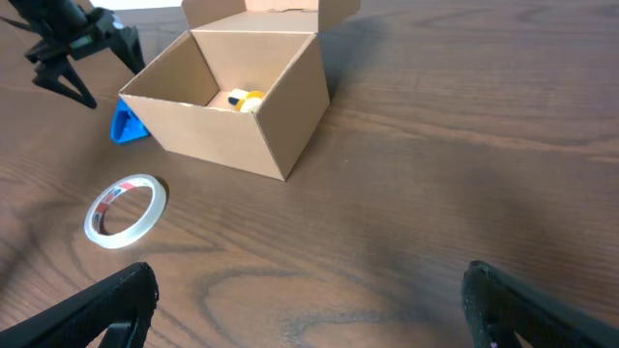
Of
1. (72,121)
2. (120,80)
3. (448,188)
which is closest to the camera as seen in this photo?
(448,188)

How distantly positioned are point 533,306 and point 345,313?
0.201 metres

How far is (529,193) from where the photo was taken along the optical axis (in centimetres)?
27.8

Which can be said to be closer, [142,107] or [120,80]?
[142,107]

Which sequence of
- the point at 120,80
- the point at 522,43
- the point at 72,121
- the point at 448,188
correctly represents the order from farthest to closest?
the point at 120,80
the point at 72,121
the point at 522,43
the point at 448,188

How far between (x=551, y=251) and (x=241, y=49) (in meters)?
0.390

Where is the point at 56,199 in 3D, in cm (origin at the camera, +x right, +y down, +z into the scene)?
(-33.3, 3.6, 41.3)

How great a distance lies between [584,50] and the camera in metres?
0.374

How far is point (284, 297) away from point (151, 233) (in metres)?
0.174

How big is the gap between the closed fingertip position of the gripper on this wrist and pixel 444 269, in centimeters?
20.1

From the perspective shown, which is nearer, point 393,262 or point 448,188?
point 393,262

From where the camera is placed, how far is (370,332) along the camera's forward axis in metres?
0.239

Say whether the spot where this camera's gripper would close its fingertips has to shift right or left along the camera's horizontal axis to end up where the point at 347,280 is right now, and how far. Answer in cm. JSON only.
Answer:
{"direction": "right", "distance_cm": 3.5}

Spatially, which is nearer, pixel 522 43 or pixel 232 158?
pixel 232 158

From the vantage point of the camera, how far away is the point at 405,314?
24.1 centimetres

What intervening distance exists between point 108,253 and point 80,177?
15.7cm

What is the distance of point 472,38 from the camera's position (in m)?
0.436

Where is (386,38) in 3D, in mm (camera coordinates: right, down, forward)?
(123, -208, 483)

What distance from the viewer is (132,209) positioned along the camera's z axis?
0.372 metres

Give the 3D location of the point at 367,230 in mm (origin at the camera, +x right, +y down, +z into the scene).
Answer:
(56, 54, 291)

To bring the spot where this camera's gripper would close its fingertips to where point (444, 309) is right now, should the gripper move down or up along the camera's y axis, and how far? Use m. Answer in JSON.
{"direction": "down", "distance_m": 0.070}

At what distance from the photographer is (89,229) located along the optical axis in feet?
1.161

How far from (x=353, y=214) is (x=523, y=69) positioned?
11.16 inches

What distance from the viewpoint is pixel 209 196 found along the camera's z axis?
14.12 inches

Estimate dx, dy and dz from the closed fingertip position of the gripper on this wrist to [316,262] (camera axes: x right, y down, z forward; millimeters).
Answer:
(9, 46, 188)

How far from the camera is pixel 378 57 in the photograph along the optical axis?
1.492 ft

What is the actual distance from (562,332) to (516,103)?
1.162 feet
